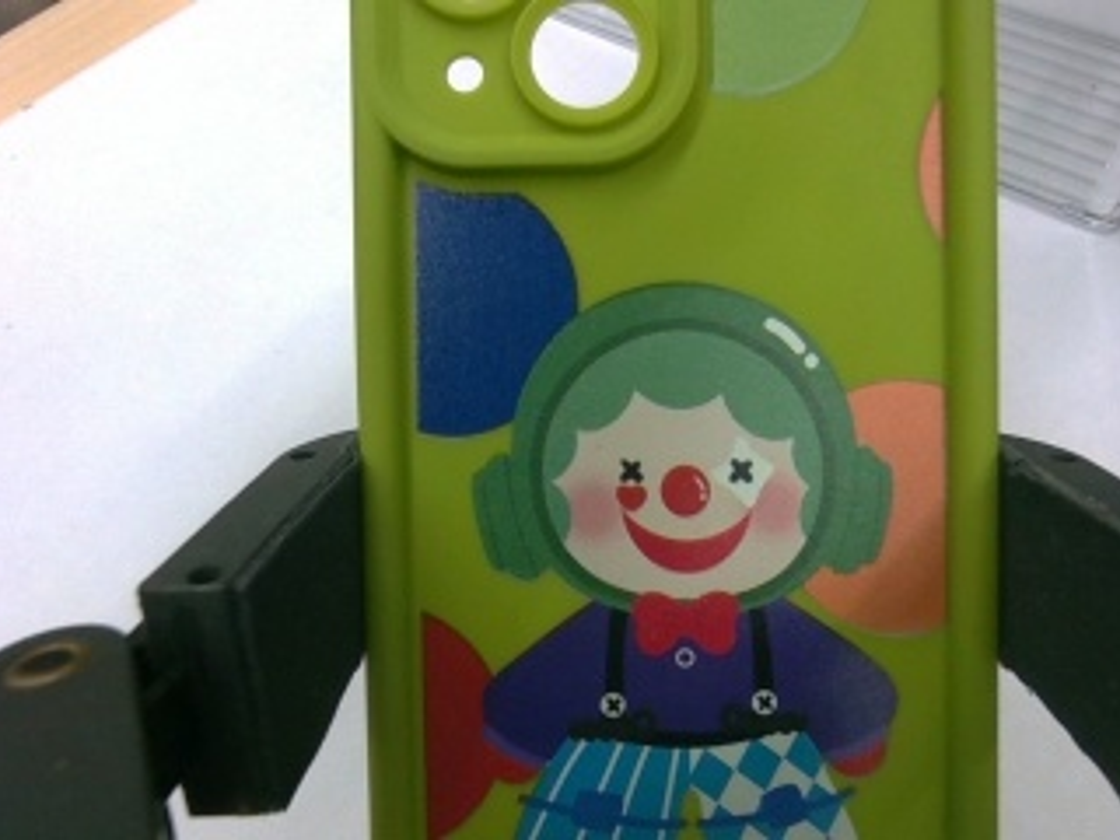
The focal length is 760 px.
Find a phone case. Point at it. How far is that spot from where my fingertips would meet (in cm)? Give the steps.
Where the fingertips would meet: pixel (673, 470), depth ≈ 11.4 cm
Phone case: pixel (677, 180), depth ≈ 8.0 cm
Ahead = object depth - fingertip depth = 8.0 - 11.4 = -3.4 cm
Right of the fingertips ≈ -0.2 cm
Down from the fingertips ≈ -3.3 cm
Straight-line distance = √(ahead² + right² + down²) = √((-3.4)² + (-0.2)² + (-3.3)²) = 4.7 cm
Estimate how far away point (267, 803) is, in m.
0.065
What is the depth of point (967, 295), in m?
0.080
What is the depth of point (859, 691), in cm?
8.2
